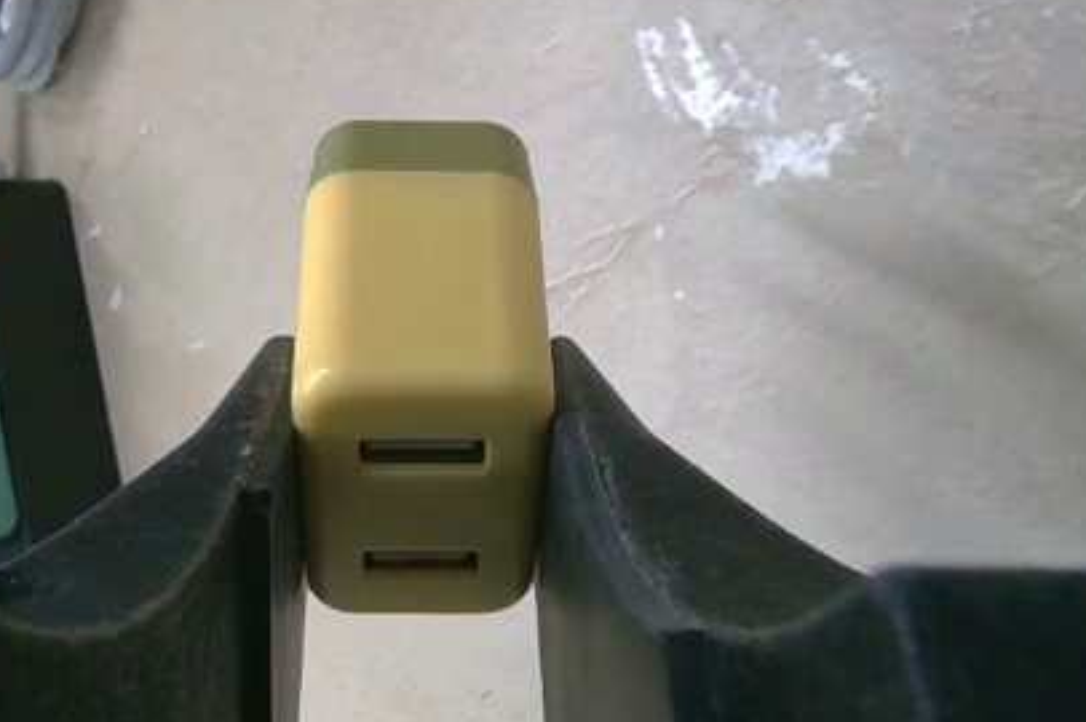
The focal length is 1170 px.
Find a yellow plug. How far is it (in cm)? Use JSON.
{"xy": [421, 351], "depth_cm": 11.1}
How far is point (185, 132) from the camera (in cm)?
30.6
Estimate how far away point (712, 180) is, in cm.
20.8
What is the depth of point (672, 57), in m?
0.214
